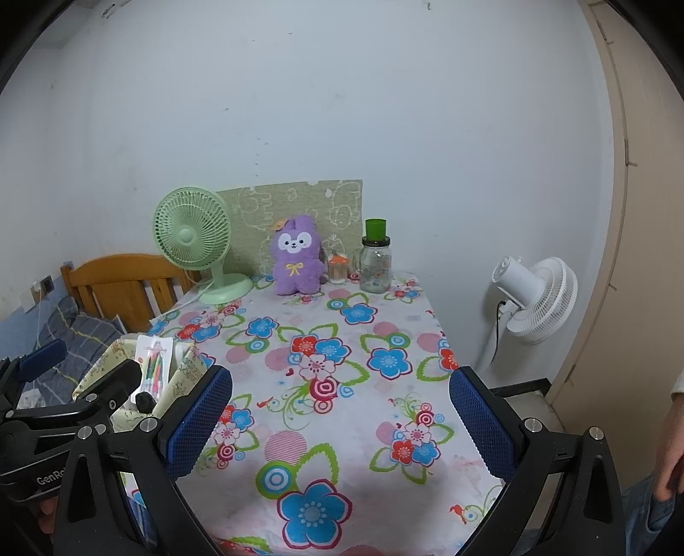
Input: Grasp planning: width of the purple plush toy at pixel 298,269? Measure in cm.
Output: 12.4 centimetres.
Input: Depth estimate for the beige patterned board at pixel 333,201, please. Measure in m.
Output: 0.722 metres.
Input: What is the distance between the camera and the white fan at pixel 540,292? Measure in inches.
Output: 23.8 inches.
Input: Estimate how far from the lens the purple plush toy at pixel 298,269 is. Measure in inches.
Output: 26.5 inches.
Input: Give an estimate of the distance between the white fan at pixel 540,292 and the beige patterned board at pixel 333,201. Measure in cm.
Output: 66.3 centimetres.
